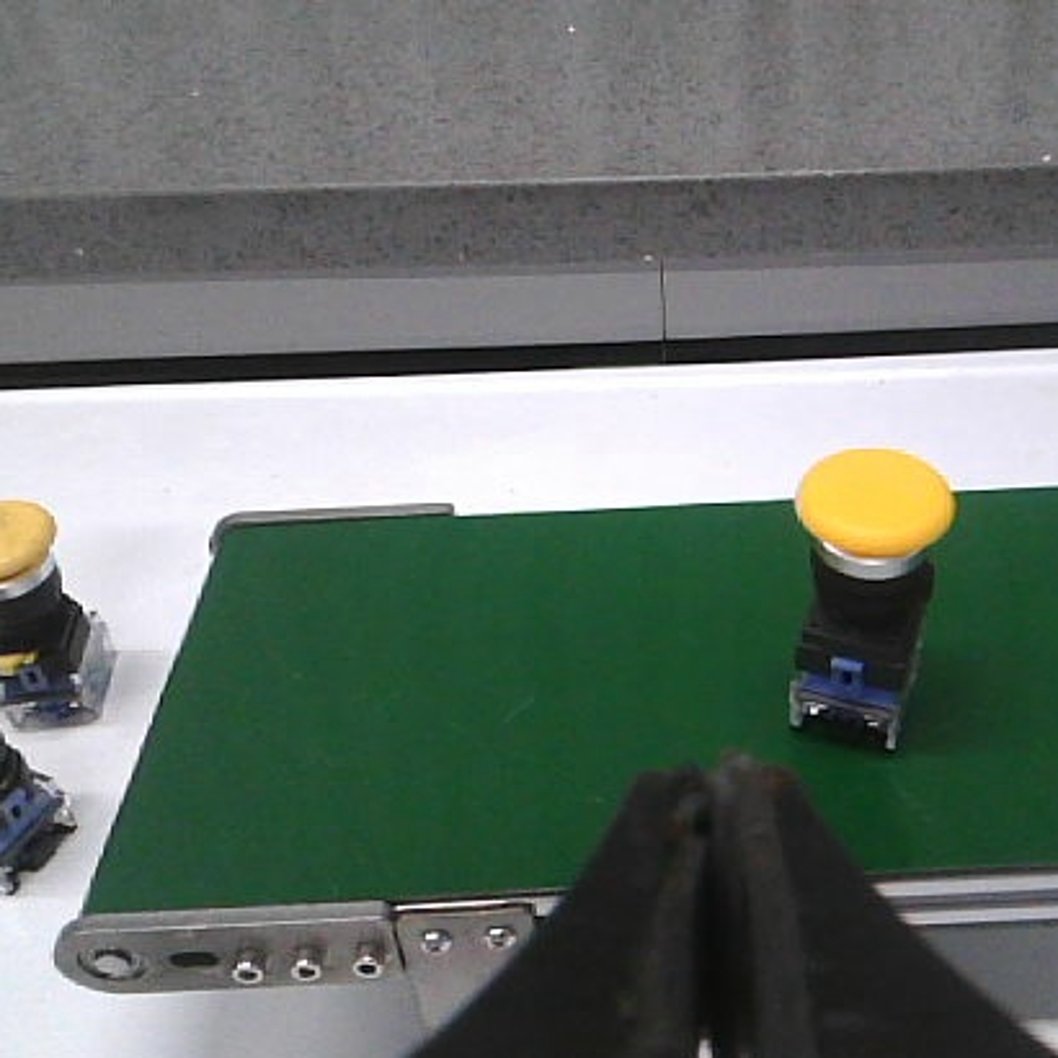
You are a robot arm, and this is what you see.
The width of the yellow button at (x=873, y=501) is 37 mm.
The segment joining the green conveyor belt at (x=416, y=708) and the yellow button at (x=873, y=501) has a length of 144 mm.
